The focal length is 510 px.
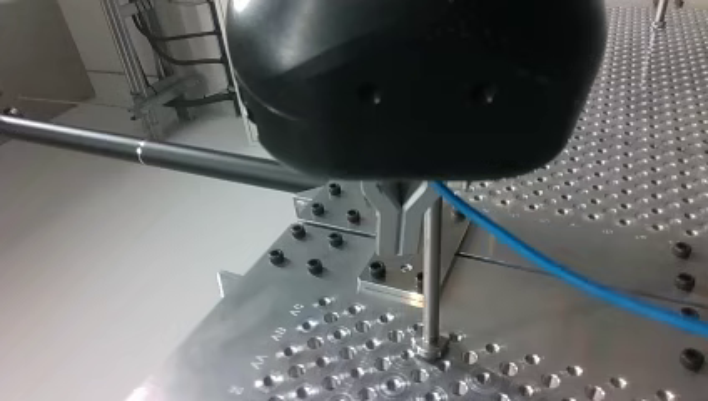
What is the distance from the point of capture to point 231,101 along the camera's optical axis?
232.1cm

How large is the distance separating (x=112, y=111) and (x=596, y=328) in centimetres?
262.3

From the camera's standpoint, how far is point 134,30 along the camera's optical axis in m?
2.04

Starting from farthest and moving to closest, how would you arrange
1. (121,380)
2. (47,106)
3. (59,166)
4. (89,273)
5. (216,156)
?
(47,106) → (59,166) → (89,273) → (121,380) → (216,156)

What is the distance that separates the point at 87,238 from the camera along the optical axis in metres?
1.66

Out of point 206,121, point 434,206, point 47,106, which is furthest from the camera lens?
point 47,106

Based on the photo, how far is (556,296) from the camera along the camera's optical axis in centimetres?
29.5

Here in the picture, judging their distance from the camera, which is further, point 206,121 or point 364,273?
point 206,121

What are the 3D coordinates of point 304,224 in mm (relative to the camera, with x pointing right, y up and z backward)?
(-40, -10, -374)

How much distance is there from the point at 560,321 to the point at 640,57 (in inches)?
18.21

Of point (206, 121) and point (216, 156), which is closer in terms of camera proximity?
point (216, 156)

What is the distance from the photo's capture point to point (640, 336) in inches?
10.49

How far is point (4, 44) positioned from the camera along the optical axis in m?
2.22

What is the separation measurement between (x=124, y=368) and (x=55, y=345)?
0.23 meters

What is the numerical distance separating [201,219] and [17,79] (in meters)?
1.34

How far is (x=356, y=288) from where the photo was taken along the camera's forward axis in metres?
0.31

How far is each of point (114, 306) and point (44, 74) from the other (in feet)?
5.18

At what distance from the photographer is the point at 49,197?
188.5cm

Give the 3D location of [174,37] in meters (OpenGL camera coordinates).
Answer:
(-0.754, 0.714, -2.091)

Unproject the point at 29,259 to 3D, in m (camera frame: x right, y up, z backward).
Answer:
(-1.035, -0.151, -1.602)

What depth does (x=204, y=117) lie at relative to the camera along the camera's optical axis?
2325 mm

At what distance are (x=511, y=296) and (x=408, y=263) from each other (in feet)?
0.21

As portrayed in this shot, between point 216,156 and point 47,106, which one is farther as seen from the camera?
point 47,106
